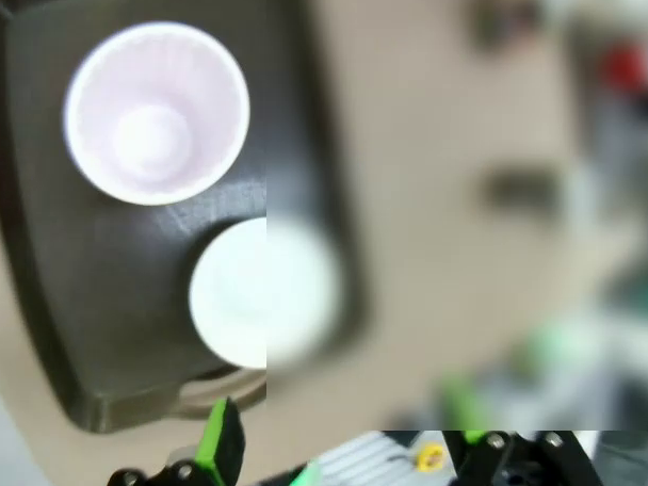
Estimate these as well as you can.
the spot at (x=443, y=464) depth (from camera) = 68 cm.
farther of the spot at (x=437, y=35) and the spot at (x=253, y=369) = The spot at (x=437, y=35).
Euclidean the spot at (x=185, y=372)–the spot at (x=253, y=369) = 6 cm.
